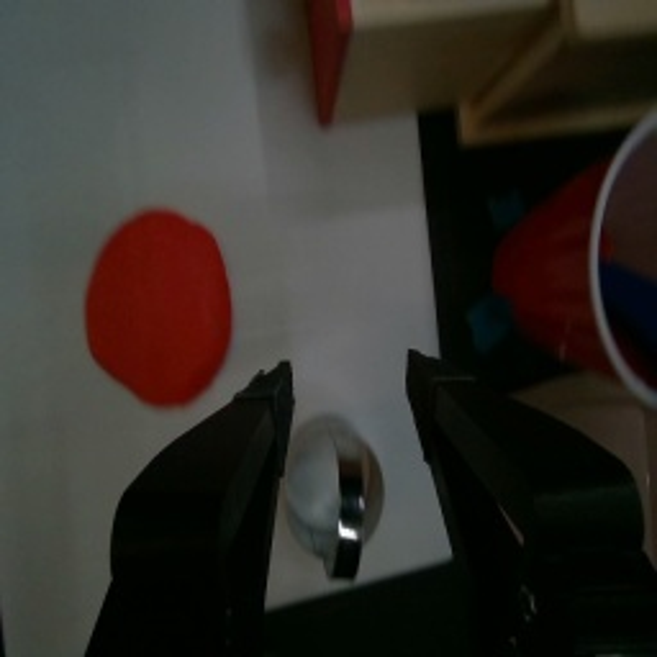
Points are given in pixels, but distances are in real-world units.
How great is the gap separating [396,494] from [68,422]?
0.21 m

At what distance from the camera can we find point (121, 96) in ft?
0.85

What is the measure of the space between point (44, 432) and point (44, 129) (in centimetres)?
14.2

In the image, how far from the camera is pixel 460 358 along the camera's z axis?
0.887 ft

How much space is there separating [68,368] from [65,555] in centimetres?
8.5

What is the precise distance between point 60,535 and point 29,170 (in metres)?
0.17

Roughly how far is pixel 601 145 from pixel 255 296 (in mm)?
259

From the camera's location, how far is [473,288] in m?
0.27

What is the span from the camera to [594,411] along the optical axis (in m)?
0.28

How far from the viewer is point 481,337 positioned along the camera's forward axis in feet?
0.89

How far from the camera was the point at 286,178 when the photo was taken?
0.859 feet

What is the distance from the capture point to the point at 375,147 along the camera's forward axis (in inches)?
10.62

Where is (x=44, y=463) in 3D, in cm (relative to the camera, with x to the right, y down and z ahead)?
(-17.2, 6.1, 24.3)

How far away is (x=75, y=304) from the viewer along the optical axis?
246mm

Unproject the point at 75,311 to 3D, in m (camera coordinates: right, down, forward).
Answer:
(-0.154, -0.008, 0.245)

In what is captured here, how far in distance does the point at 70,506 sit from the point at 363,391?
18.9cm

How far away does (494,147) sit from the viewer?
0.28 m

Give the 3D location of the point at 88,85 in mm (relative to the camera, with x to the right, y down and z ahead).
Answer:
(-152, -117, 255)
